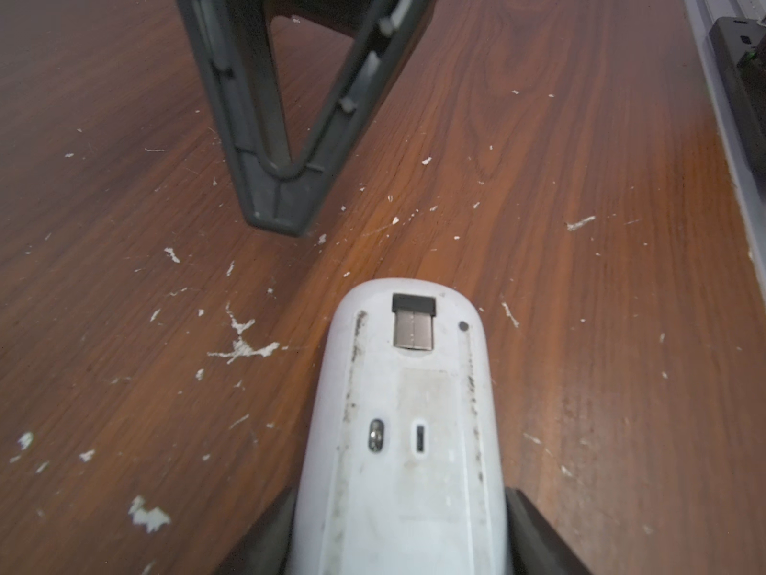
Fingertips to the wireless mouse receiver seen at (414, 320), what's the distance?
About 5.1 centimetres.
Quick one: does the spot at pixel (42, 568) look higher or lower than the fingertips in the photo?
Lower.
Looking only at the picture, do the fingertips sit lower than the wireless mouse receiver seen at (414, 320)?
Yes.
